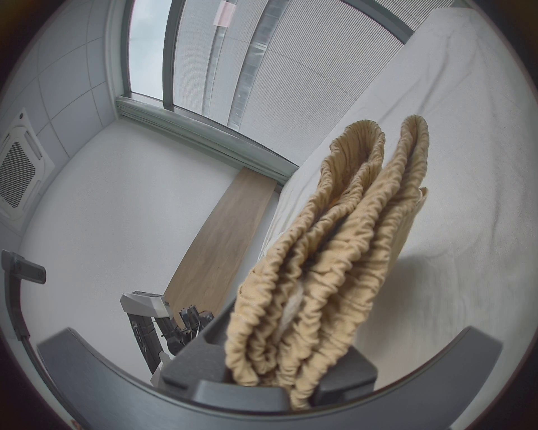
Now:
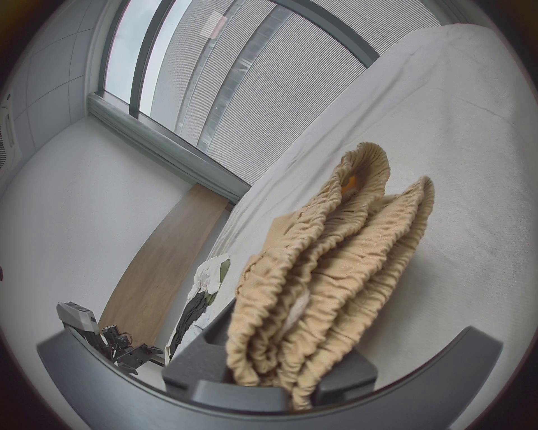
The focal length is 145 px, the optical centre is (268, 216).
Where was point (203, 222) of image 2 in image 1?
[256, 204]
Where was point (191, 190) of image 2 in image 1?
[240, 174]
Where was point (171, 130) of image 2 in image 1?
[210, 119]
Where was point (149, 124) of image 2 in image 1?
[187, 115]
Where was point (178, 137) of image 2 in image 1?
[219, 124]
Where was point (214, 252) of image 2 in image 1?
[270, 231]
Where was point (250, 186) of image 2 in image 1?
[297, 166]
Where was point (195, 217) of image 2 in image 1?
[247, 199]
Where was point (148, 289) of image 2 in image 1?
[209, 271]
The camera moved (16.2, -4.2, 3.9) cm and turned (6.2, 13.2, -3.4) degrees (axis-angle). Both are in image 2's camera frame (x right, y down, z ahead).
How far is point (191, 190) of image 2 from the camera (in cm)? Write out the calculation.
Match in image 1: (240, 174)
Lens distortion: too large to triangulate
Depth ≈ 125.8 cm
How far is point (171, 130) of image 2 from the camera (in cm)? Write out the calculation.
Match in image 1: (210, 119)
Lens distortion: too large to triangulate
Depth ≈ 112.2 cm
